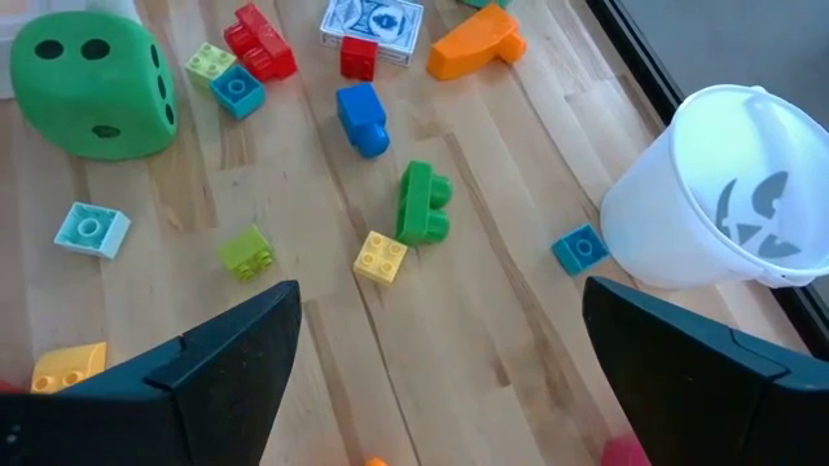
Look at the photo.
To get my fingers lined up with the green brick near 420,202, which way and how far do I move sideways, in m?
0.007 m left
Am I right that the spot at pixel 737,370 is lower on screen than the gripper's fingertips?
yes
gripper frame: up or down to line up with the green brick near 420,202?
down
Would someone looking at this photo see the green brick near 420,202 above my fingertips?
yes
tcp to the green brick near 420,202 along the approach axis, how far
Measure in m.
0.225 m
